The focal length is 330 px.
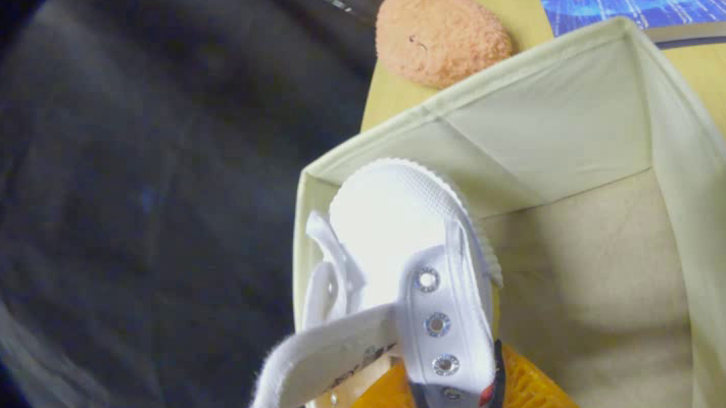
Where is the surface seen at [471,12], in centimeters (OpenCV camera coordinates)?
(8.9, -22.3, 27.2)

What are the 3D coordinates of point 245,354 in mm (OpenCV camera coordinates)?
(-205, 260, 463)

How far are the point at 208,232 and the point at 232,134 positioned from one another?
172mm

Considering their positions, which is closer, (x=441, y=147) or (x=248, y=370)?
(x=441, y=147)

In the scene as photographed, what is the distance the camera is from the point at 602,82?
10.8cm

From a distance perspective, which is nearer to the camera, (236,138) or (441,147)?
(441,147)

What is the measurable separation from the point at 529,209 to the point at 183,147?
46.6 centimetres

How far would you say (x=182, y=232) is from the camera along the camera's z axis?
436mm

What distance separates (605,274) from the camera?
19.3 centimetres

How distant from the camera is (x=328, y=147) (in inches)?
24.05

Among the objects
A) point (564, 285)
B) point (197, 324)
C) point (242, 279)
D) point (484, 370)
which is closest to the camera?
point (484, 370)

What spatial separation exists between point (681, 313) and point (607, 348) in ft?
0.216

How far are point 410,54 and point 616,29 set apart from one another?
0.255 meters

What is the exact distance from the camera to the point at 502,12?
1.146 ft

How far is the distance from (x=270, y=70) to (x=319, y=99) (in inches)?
4.58

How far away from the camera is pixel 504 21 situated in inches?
13.42

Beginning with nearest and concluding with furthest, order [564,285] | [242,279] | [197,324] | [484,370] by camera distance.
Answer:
1. [484,370]
2. [564,285]
3. [197,324]
4. [242,279]

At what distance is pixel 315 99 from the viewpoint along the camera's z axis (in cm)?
59.7

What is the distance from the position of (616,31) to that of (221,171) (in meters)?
0.506

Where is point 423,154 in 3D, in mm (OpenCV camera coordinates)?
(32, -32, 182)

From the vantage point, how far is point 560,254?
0.226 metres

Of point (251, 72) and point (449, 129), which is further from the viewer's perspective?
point (251, 72)

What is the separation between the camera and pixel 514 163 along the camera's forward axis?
0.184 metres
